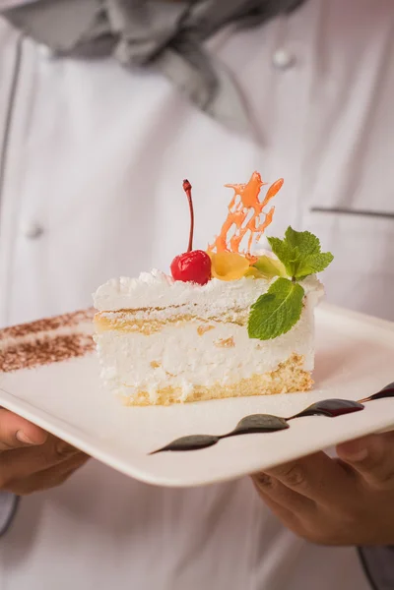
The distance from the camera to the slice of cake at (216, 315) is 48.7 cm.
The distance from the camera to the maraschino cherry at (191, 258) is 47.5 cm.
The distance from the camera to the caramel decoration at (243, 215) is 48.2 cm.
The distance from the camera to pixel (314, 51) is 58.5 cm.
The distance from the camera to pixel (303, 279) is 48.6 cm.
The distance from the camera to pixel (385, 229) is 59.1 cm.
